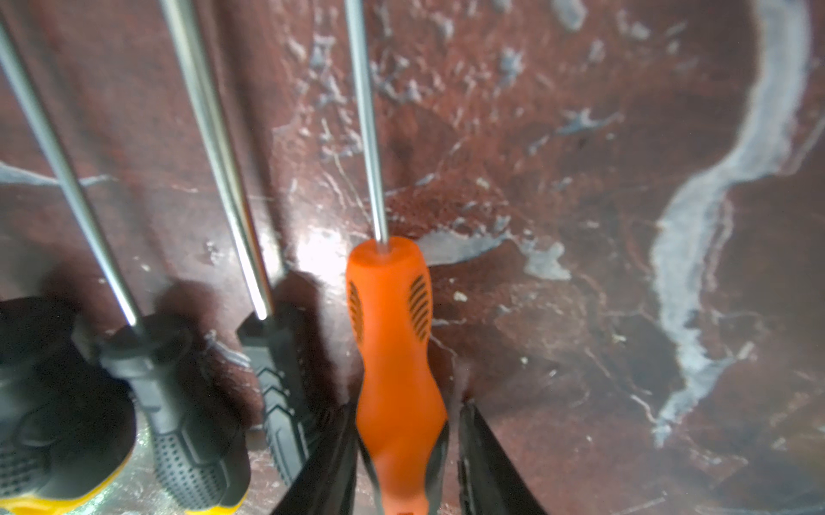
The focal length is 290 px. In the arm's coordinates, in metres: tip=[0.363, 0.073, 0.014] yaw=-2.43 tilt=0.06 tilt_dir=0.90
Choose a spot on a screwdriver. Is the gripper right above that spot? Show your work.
Screwdriver: at (402, 412)
Where the gripper would land: (407, 419)
Gap right in the image ≈ -0.001 m
Gap up in the image ≈ 0.025 m
Image right, in the arm's axes = (cos(yaw), sin(yaw)) = (cos(-2.43), sin(-2.43)) = (-0.757, -0.653)
Image up, in the arm's axes = (-sin(yaw), cos(yaw)) = (0.653, -0.757)
Move = gap right · image right + gap up · image up = -0.001 · (-0.757, -0.653) + 0.025 · (0.653, -0.757) = (0.017, -0.018) m
Target = tip + move = (0.363, 0.073) + (0.017, -0.018) = (0.380, 0.055) m
Distance to move = √(0.017² + (-0.018)²) = 0.025 m
Lined up (within 0.02 m)? 0.025 ≥ 0.02, so no
